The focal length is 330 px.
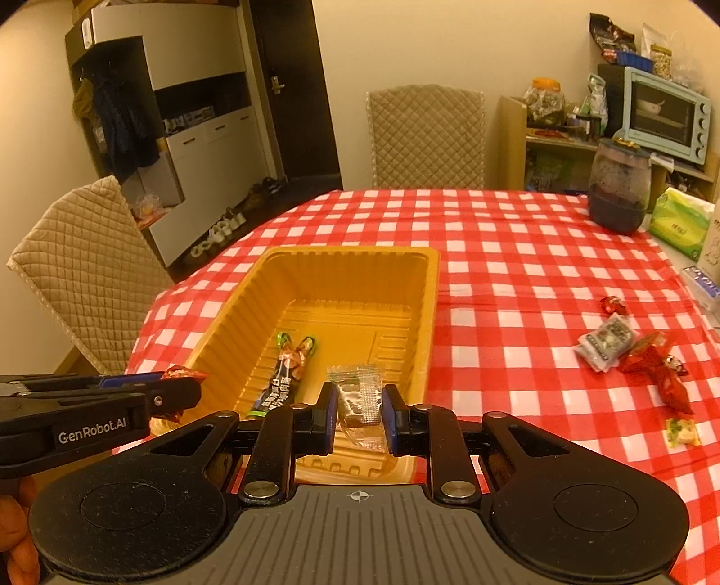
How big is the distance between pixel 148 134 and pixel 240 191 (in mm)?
1108

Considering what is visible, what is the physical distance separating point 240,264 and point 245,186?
2.608m

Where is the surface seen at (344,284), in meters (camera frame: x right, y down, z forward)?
(-0.018, -0.032, 0.410)

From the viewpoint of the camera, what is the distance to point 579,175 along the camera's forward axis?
118.5cm

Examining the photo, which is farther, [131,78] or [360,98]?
[131,78]

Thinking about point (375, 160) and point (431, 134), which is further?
point (375, 160)

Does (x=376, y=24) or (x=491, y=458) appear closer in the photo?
(x=491, y=458)

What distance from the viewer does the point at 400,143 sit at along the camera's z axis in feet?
3.731

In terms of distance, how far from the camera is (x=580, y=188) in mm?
1206

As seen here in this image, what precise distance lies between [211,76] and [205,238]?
138.7 cm

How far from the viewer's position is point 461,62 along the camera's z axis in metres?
1.046

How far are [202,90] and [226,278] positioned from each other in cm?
260.9

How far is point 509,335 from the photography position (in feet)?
1.123

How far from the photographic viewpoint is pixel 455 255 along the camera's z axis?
475 mm

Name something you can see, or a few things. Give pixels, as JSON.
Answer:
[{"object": "clear-wrapped snack", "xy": [360, 400]}]

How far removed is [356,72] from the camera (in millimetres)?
1178

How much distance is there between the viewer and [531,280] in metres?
0.409

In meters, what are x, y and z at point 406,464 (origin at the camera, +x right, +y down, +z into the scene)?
(0.029, 0.094, 0.189)
